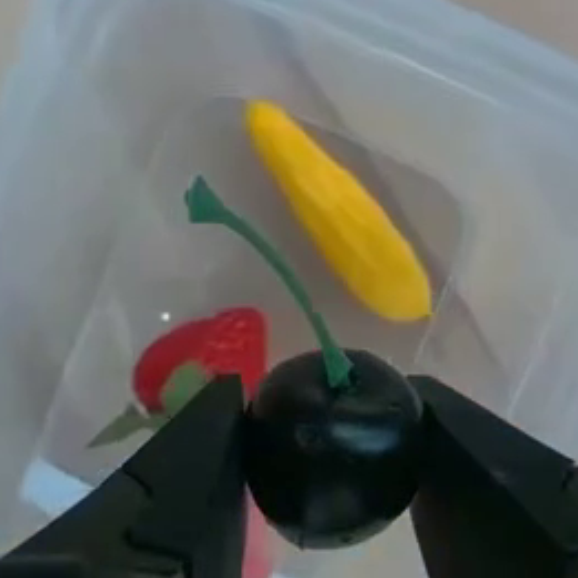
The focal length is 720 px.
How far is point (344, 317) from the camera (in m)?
0.184
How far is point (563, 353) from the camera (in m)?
0.183
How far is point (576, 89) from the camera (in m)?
0.177
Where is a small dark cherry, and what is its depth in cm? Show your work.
Location: (333, 463)
Edges: (335, 388), (335, 548)
Span in pixels = 548 - 388 = 160 px
Physical span: about 2.0 cm
Distance = focal length * physical span / span in pixels = 720 * 2.0 / 160 = 9.0 cm
